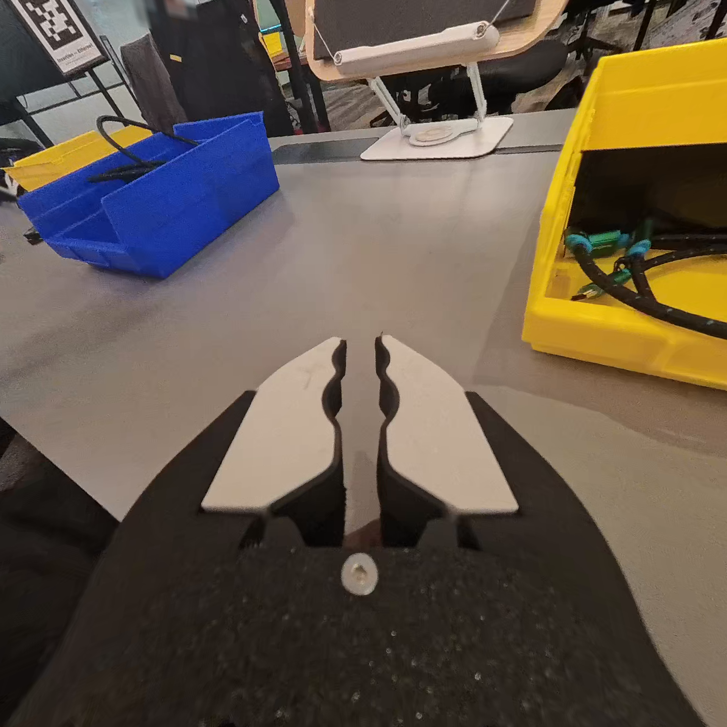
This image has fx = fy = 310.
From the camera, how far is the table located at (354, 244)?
359 mm
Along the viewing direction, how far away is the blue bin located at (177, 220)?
380 mm
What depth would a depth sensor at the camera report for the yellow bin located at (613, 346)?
163 mm
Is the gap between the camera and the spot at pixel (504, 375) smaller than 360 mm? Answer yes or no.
yes
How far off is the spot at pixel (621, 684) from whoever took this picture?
39 mm
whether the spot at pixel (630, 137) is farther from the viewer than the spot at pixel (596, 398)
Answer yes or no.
yes
